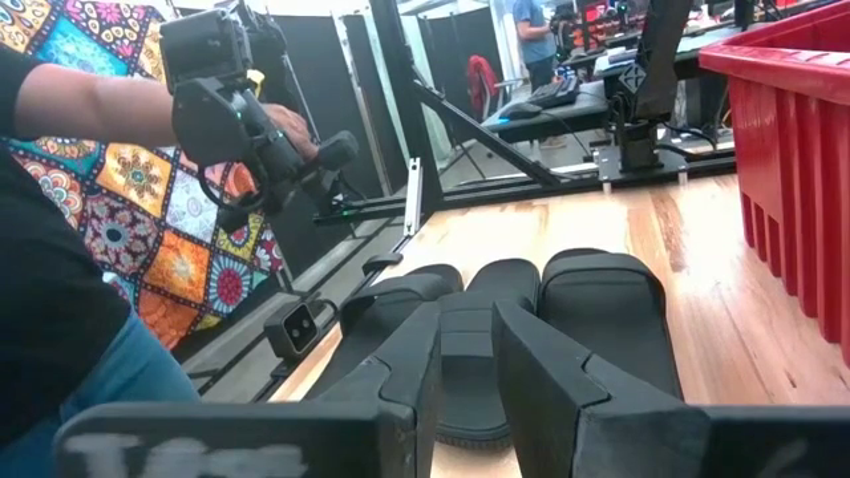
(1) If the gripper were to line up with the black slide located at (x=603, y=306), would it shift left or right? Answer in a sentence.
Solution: Relative to the gripper, the black slide located at (x=603, y=306) is on the right.
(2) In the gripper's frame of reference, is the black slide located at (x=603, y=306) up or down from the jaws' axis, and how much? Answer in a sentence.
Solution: For the arm to point straight at the black slide located at (x=603, y=306), its up/down shift in the gripper frame is 11.9 cm down.
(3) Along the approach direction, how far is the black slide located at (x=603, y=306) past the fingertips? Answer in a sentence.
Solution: The approach-axis offset between the TCP and the black slide located at (x=603, y=306) is 21.8 cm.
